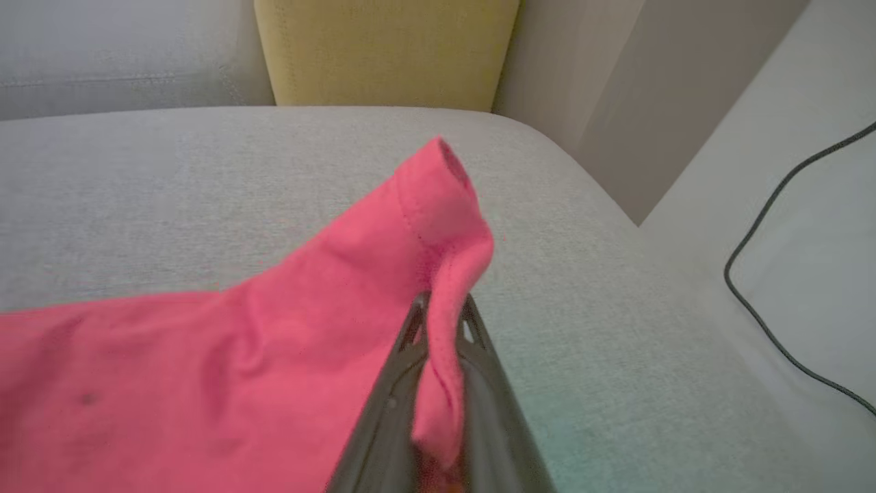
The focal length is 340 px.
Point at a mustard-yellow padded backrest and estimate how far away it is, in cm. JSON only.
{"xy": [357, 52], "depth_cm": 38.1}
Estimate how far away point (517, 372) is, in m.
0.163
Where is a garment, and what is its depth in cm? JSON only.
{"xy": [181, 391], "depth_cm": 12.0}
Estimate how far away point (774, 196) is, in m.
0.352
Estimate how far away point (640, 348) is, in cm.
18.7
